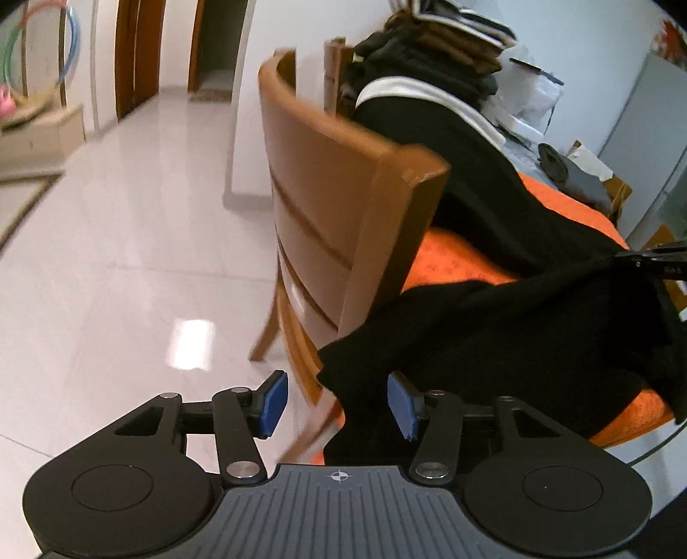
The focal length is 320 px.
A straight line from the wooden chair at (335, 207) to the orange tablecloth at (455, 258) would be 0.155 meters long.
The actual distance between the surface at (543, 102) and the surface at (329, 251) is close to 1.047 meters.
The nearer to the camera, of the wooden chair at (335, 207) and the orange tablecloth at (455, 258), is the wooden chair.
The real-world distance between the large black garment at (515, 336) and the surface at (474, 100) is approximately 0.491 meters.
